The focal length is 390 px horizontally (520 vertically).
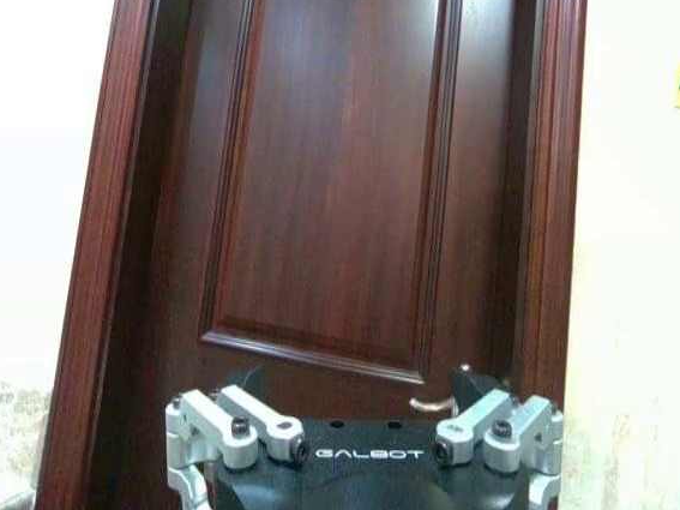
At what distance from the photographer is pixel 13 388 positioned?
0.66 m

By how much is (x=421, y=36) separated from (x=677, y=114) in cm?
44.4

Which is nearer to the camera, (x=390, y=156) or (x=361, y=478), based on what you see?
(x=361, y=478)

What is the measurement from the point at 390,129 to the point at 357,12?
199 millimetres

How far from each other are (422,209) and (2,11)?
2.830 feet

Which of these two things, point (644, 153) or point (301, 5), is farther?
point (301, 5)

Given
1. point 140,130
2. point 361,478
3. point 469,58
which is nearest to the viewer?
point 361,478

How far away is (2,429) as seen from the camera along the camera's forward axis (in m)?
0.65

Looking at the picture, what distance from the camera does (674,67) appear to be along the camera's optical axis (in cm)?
63.7

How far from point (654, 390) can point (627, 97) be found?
0.35 metres

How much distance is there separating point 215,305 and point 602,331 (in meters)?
0.68

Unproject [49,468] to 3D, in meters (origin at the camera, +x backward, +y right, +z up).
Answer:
(-0.639, -0.479, -0.264)

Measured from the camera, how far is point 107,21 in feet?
2.38

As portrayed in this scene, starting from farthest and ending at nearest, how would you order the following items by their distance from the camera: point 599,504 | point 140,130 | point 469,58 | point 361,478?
point 469,58 → point 140,130 → point 599,504 → point 361,478

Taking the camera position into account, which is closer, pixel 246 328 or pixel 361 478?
pixel 361 478

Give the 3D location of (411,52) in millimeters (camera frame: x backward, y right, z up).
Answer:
(-785, 146, 309)

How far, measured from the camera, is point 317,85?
790 millimetres

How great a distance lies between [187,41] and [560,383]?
0.84 m

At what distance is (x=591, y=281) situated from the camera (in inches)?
24.27

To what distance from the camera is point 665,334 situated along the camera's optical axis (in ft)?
1.99

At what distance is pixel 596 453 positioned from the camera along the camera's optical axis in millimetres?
597

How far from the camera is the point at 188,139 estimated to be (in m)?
0.79

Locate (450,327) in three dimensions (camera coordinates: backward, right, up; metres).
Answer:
(-0.736, 0.208, -0.101)
